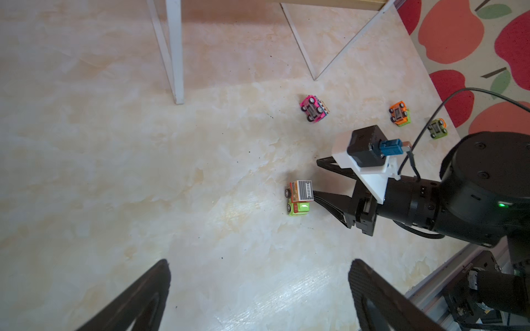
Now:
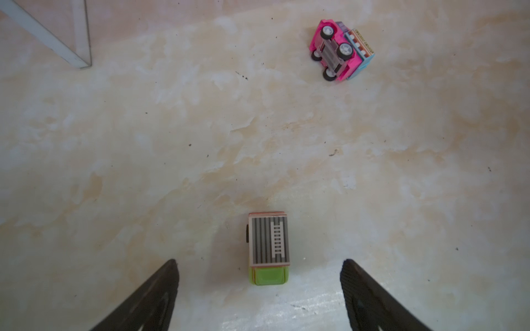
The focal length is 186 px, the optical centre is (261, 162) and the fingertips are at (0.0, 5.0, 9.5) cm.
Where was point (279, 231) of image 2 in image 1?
[308, 187]
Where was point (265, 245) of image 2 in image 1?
[304, 192]
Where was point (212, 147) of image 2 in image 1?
[261, 153]
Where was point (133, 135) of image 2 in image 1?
[217, 145]
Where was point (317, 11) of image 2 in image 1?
[300, 86]
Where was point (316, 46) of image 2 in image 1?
[304, 105]
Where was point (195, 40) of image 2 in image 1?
[243, 93]
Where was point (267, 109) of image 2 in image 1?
[284, 134]
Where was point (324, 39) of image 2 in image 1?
[310, 103]
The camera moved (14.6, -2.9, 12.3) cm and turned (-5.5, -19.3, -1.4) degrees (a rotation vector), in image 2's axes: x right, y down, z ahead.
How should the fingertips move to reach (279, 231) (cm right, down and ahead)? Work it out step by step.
Same point in image 1: (308, 187)
Lens distortion: small
Corrected for the turn = (308, 187) rotated by (5.5, 19.3, 1.4) degrees = (383, 174)
Parallax in x = 383 - 279 = 104 px
Pixels from centre = 383 - 261 = 122 px
Depth = (focal length × move right - pixels from centre × move ahead) / parallax = (186 × 14.6 - 122 × 12.3) / 104 = (2715.6 - 1500.6) / 104 = 1215 / 104 = 11.7 cm
Right of the camera ≈ 1.1 cm
Down from the camera ≈ 4.1 cm
Offset = (right, down, depth) - fingertips = (1.1, 4.1, 11.7) - (0.0, 5.0, 9.5) = (1.1, -0.9, 2.2) cm
Is that point where the fingertips would close? no
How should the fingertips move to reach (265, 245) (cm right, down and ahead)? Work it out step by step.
Same point in image 1: (304, 192)
Lens distortion: small
Corrected for the turn = (304, 192) rotated by (5.5, 19.3, 1.4) degrees = (377, 179)
Parallax in x = 377 - 265 = 112 px
Pixels from centre = 377 - 261 = 116 px
Depth = (focal length × move right - pixels from centre × move ahead) / parallax = (186 × 14.6 - 116 × 12.3) / 112 = (2715.6 - 1426.8) / 112 = 1288.8 / 112 = 11.5 cm
Right of the camera ≈ 0.3 cm
Down from the camera ≈ 4.9 cm
Offset = (right, down, depth) - fingertips = (0.3, 4.9, 11.5) - (0.0, 5.0, 9.5) = (0.3, -0.1, 2.0) cm
Is that point where the fingertips would close? no
